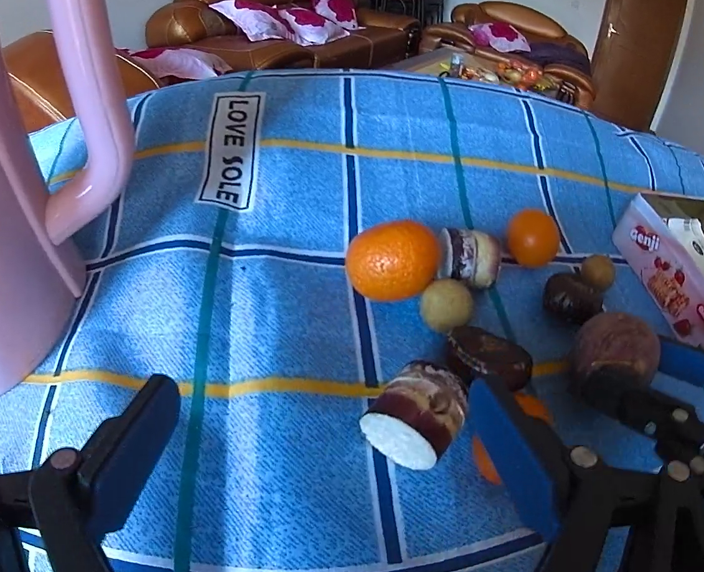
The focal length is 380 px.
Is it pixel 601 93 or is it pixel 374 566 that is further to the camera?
pixel 601 93

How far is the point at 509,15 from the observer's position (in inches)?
107.55

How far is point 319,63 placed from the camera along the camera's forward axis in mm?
1842

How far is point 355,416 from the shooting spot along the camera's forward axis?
0.15m

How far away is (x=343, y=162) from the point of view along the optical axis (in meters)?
0.24

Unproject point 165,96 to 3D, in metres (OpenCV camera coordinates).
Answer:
(-0.138, -0.142, 0.236)

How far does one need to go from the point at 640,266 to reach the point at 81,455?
13.31 inches

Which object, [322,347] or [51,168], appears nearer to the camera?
[322,347]

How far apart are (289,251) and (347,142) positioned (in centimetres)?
9.2

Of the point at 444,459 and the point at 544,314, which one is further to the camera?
the point at 544,314

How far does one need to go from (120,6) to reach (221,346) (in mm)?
2389

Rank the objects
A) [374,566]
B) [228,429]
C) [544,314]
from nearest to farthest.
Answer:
[374,566]
[228,429]
[544,314]

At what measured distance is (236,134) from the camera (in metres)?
0.23

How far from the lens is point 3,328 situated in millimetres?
121

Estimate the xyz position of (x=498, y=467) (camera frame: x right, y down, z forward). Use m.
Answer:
(0.040, 0.049, 0.089)

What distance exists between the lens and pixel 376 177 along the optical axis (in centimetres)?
24.3

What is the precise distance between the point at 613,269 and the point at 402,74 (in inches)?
8.59

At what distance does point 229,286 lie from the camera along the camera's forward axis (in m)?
0.18

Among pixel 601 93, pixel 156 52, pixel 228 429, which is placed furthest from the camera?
pixel 601 93

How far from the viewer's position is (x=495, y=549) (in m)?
0.12

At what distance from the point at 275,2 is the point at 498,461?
2.83m

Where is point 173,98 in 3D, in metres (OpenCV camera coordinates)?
(-0.130, -0.139, 0.235)

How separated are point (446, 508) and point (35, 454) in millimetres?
179
